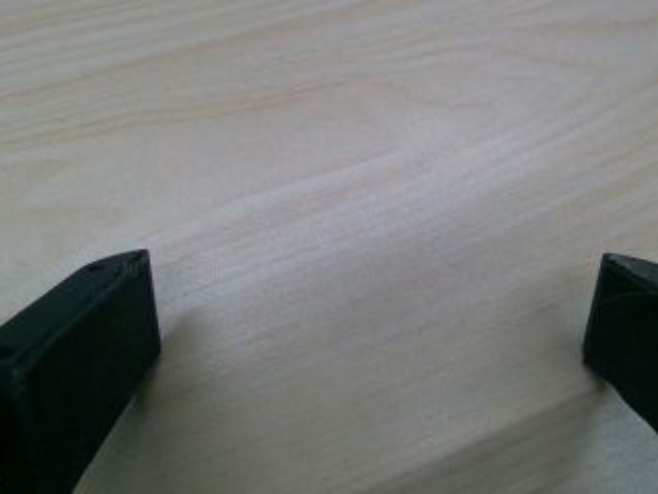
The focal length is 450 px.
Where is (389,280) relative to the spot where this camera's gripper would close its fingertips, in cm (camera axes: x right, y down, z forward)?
(0.4, 0.0, -1.2)

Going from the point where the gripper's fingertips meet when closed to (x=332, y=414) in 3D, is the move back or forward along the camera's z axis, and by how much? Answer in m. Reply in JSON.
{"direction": "back", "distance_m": 0.024}

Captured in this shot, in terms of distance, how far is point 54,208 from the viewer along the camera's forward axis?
0.370 ft

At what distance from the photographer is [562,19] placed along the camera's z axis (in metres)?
0.14

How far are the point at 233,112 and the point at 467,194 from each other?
0.224 feet

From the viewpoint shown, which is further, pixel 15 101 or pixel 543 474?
pixel 15 101

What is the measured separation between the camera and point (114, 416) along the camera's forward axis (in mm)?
72

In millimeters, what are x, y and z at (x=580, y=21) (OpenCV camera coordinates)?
(81, -72, 142)

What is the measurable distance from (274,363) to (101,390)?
3.5 centimetres

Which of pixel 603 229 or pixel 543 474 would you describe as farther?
pixel 603 229

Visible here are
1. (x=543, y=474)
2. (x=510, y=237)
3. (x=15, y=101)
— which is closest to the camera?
(x=543, y=474)

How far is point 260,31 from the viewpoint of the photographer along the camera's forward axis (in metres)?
0.14

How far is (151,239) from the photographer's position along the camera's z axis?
0.11 m

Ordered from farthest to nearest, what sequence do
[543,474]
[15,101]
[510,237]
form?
[15,101], [510,237], [543,474]

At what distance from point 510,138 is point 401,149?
30mm

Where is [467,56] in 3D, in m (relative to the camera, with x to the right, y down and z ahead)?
(0.042, -0.058, 0.135)

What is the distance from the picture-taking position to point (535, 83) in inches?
5.10

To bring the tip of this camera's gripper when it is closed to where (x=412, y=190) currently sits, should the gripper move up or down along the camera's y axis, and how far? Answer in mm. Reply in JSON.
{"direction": "up", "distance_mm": 22}

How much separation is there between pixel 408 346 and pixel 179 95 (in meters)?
0.10

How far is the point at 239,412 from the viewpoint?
9.0 centimetres

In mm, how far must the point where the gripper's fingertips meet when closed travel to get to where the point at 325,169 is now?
30

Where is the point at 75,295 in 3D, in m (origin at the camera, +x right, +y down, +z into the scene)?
(-0.039, 0.007, 0.068)

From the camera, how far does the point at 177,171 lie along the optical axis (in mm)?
117

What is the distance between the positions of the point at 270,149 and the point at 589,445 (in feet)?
0.32

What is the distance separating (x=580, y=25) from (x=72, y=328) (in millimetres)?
162

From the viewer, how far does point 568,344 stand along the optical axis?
95 millimetres
